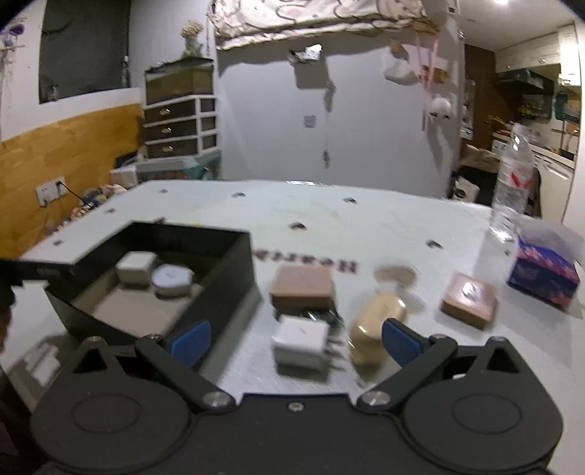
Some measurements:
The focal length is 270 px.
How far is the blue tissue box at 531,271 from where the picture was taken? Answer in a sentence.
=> The blue tissue box at 531,271 is at a depth of 266mm.
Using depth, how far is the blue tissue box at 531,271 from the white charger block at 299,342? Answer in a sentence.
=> In the real scene, the blue tissue box at 531,271 and the white charger block at 299,342 are separated by 321mm, point to point.
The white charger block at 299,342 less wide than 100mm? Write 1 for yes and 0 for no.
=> 1
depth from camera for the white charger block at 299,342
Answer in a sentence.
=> The z-distance from the camera to the white charger block at 299,342 is 213mm.
